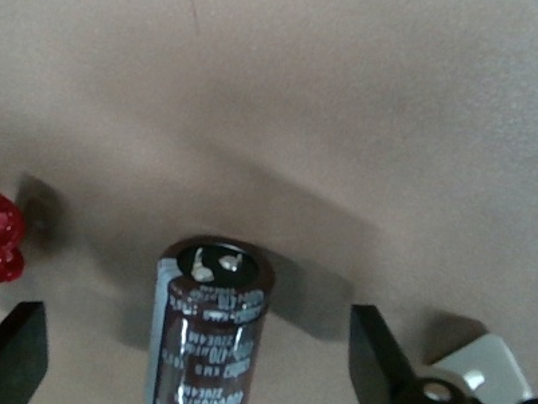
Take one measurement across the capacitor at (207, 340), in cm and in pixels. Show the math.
True span ≈ 2.7 cm
Edge pixels: (152, 329), (257, 350)
Span in pixels = sqrt((257 - 152)^2 + (350 - 329)^2) = 107 px
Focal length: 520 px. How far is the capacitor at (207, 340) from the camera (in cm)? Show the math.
Distance = focal length * true span / span in pixels = 520 * 2.7 / 107 = 13.1 cm
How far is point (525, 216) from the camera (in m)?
0.139
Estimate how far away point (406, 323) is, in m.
0.152
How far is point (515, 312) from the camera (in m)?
0.147
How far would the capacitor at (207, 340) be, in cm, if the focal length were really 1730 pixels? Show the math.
Distance = focal length * true span / span in pixels = 1730 * 2.7 / 107 = 43.7 cm
